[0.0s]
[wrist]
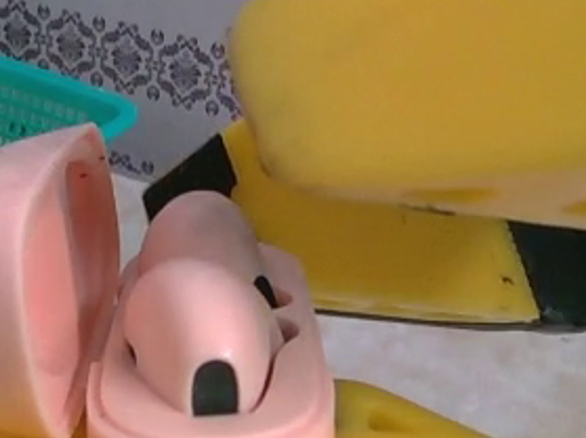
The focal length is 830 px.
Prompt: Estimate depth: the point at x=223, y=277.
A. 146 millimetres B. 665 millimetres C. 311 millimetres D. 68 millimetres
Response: D

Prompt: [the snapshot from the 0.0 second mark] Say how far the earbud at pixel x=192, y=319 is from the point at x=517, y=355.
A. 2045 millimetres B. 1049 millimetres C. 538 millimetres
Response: C

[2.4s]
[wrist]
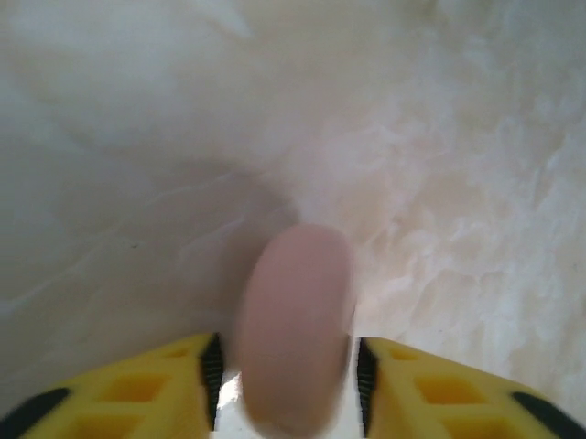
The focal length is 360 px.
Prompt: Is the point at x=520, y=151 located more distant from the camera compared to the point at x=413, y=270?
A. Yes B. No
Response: A

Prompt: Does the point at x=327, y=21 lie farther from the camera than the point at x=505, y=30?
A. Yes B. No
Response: B

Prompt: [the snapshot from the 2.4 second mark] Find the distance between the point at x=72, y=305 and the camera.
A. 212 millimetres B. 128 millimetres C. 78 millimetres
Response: C

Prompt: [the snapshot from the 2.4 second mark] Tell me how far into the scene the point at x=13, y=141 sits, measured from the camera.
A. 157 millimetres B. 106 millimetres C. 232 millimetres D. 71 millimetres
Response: D

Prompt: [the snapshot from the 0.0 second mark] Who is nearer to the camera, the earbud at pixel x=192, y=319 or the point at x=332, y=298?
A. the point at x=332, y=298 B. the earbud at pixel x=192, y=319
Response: B

